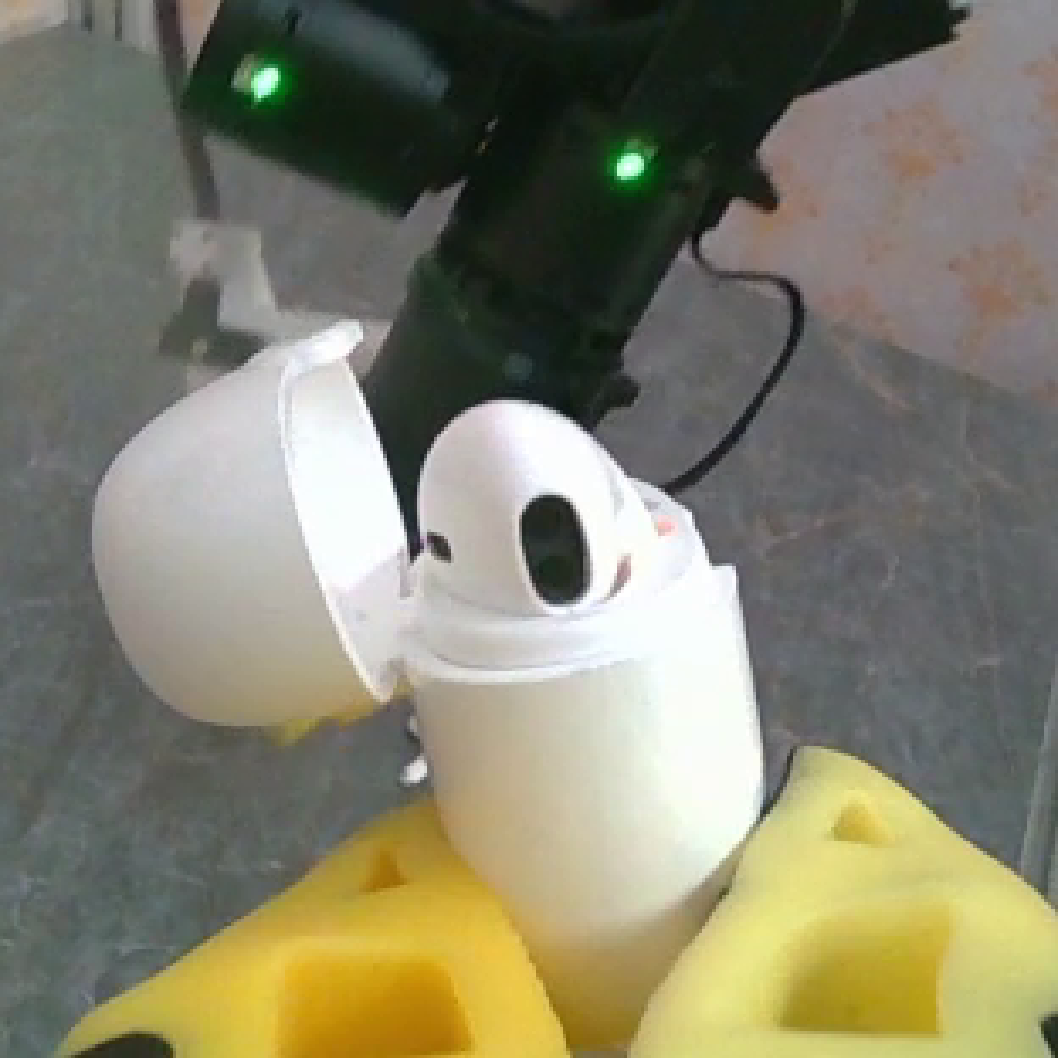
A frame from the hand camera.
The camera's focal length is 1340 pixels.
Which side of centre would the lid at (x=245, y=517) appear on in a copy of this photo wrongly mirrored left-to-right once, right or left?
right

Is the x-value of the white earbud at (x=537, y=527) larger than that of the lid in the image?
yes

